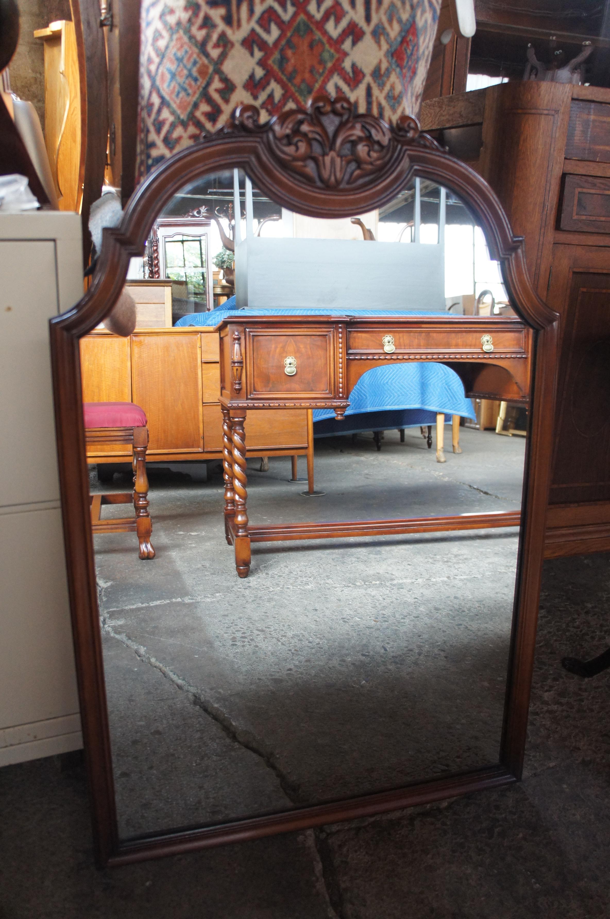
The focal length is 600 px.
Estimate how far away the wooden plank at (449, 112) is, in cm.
135.5
